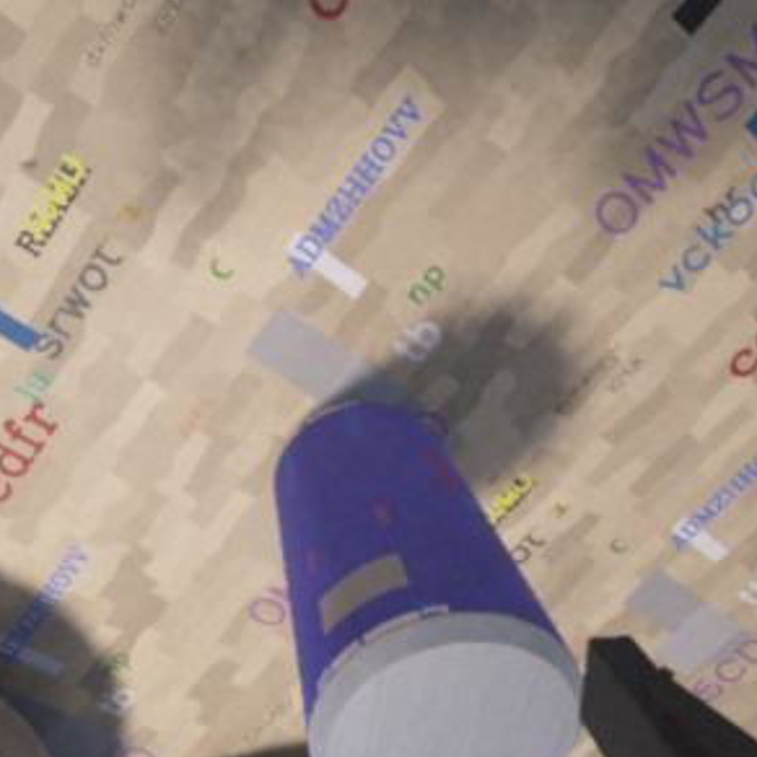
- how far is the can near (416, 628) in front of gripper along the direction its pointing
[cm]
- 4 cm
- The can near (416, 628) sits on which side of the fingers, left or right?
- right
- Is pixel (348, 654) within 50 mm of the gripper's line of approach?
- yes
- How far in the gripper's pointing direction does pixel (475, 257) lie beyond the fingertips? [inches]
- 6 in
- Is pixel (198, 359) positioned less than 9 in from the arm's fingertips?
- yes
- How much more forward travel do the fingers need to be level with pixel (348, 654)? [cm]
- 4 cm
